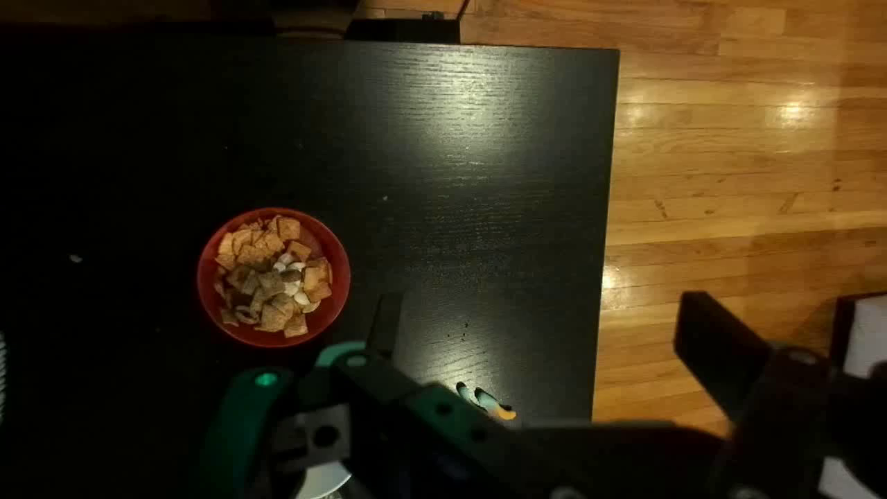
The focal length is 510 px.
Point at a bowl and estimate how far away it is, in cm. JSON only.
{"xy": [319, 238], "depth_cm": 45.7}
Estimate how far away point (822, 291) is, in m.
1.680
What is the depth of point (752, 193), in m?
1.514
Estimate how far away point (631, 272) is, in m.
1.470
